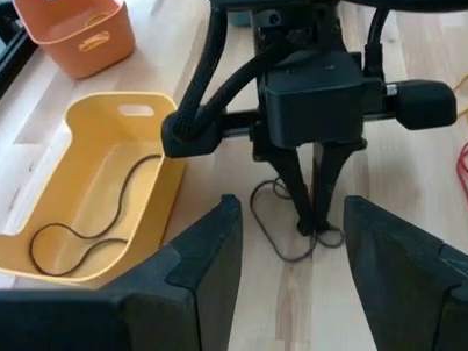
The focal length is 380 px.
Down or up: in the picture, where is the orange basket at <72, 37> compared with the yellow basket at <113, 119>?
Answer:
up
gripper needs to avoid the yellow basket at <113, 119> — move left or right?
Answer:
right
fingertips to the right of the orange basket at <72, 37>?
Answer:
yes
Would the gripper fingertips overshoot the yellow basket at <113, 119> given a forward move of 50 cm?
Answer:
yes
